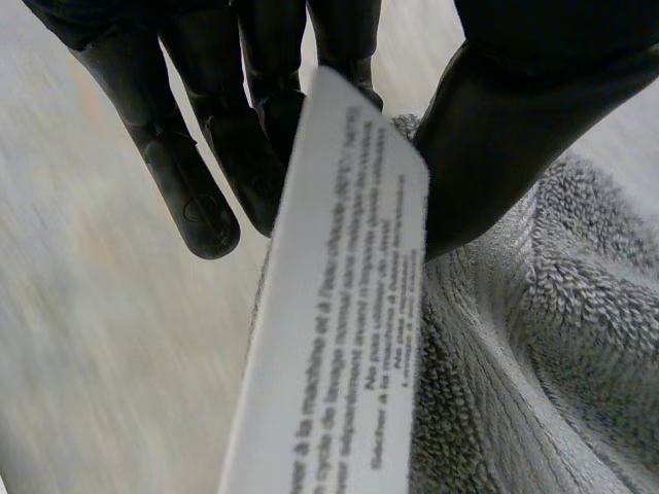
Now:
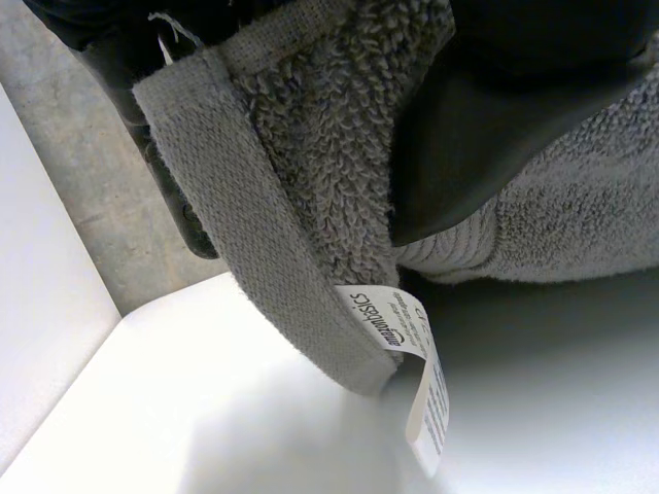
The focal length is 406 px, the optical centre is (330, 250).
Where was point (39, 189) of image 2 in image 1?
out of view
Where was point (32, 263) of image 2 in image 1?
out of view
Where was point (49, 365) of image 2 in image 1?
out of view
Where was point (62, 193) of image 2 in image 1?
out of view
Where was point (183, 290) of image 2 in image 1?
out of view
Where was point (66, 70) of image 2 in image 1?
[48, 363]
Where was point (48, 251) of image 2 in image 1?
out of view
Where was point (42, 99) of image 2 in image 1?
[17, 398]
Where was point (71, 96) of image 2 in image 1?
[50, 390]
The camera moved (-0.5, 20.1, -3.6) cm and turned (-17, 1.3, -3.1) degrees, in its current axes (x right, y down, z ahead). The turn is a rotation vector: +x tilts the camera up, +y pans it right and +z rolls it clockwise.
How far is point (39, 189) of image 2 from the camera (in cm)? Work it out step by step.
Match in image 1: out of view, so can't triangulate
Depth ≈ 48.7 cm
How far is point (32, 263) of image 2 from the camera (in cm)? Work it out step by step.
Match in image 1: out of view, so can't triangulate
Depth ≈ 42.0 cm
